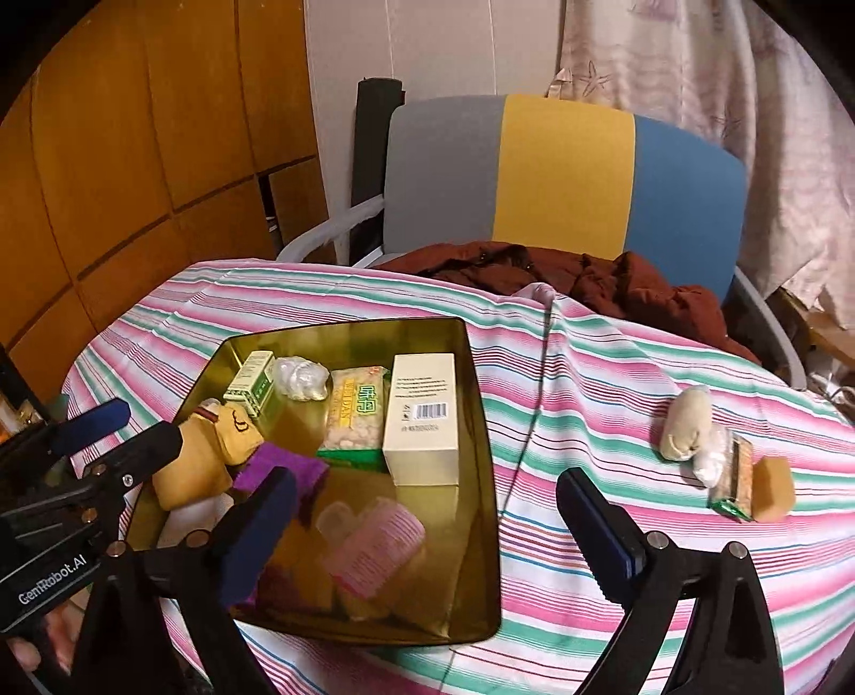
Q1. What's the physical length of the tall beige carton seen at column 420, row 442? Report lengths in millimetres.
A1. 107 millimetres

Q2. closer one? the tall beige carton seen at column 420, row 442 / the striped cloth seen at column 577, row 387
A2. the tall beige carton

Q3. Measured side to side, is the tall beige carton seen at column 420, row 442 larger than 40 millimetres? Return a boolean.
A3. true

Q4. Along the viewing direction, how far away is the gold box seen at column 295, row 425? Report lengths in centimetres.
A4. 30.0 centimetres

